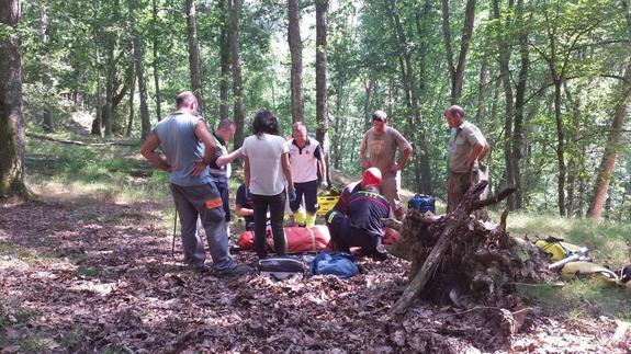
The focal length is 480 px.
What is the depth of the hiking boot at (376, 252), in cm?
643.8
